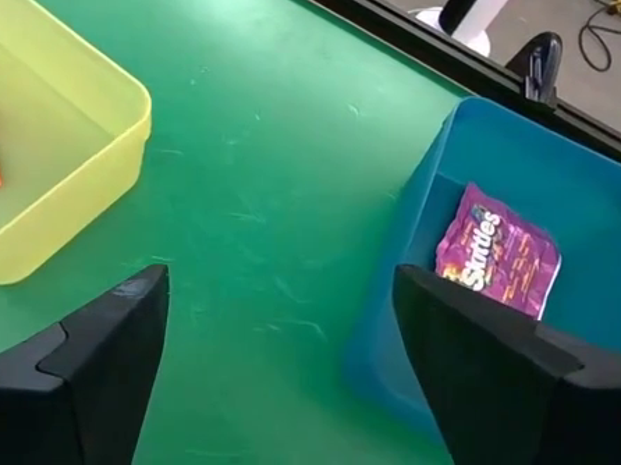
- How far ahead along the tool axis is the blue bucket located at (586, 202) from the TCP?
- 0.173 m
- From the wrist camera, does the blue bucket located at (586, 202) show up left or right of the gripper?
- right
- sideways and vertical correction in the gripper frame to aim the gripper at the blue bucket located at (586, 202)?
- right by 0.201 m / down by 0.038 m
